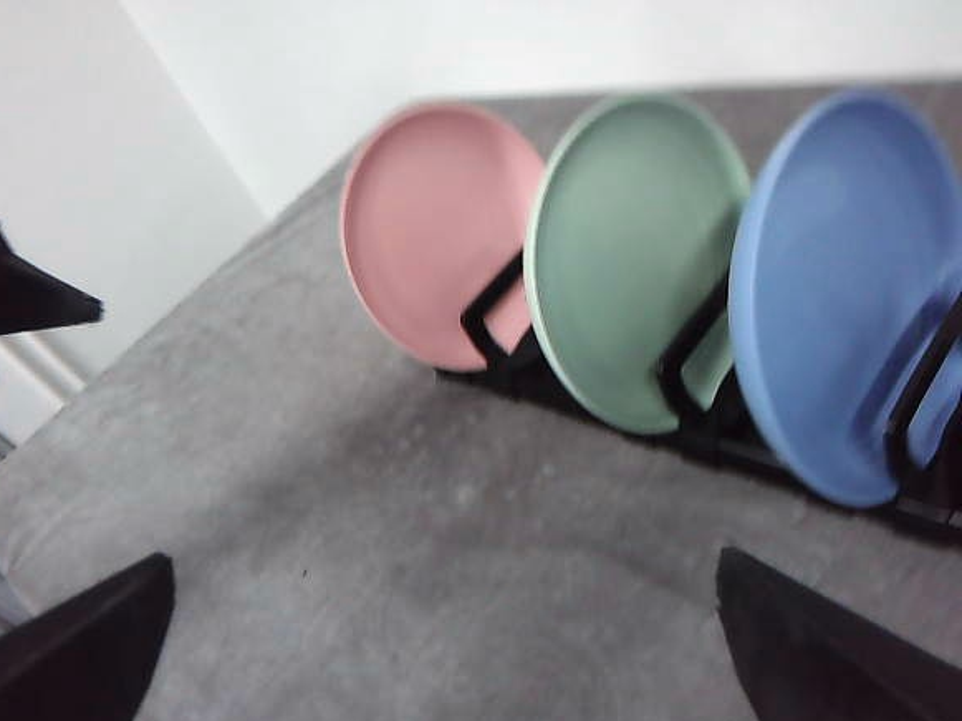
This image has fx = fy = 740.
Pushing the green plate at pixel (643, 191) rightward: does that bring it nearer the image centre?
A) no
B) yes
A
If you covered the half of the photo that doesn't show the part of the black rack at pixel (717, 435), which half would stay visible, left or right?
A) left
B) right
B
